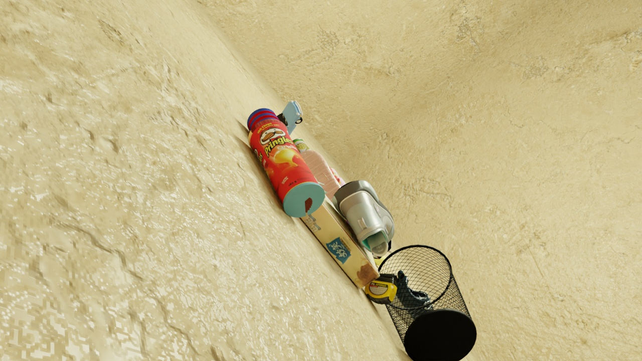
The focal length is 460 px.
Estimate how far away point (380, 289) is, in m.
0.95
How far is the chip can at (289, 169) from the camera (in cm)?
90.5
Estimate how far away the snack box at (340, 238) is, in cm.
99.5
